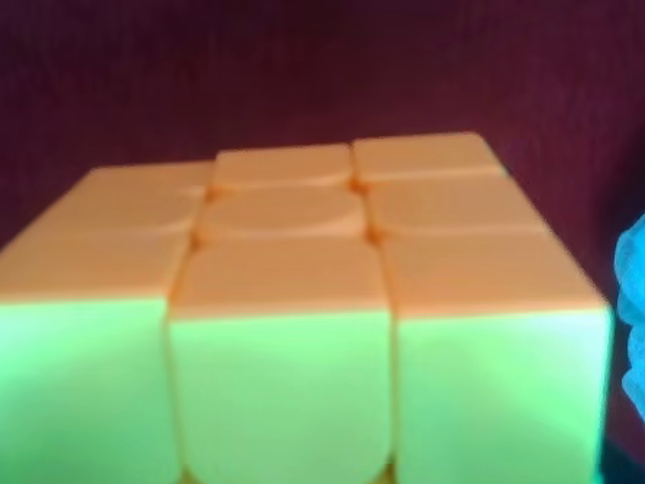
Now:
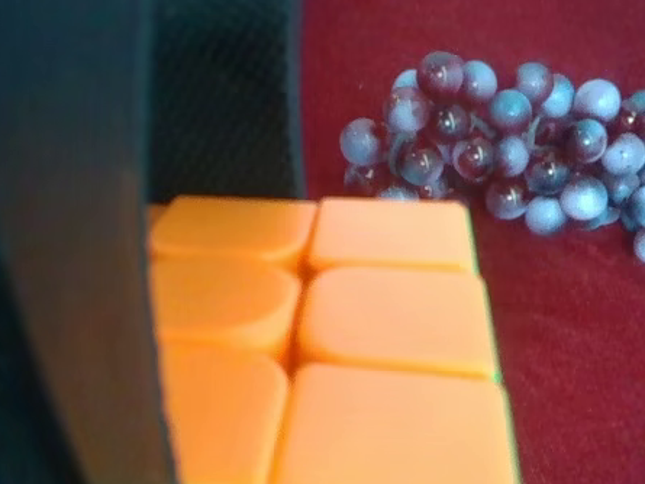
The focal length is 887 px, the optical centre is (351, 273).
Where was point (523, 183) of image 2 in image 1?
out of view
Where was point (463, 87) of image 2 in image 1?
out of view
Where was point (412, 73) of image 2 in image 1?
out of view
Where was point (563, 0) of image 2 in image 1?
out of view
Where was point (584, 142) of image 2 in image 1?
out of view
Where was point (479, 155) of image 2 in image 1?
out of view
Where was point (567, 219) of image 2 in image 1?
out of view
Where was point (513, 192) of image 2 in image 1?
out of view
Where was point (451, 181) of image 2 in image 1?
out of view
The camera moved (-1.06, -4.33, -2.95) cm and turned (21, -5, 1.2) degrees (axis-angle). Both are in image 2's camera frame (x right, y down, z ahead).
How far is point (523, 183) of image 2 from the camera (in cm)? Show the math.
Match in image 1: out of view, so can't triangulate
Depth by eye ≈ 36.0 cm
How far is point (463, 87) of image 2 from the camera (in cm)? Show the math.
Match in image 1: out of view, so can't triangulate
Depth by eye ≈ 33.6 cm
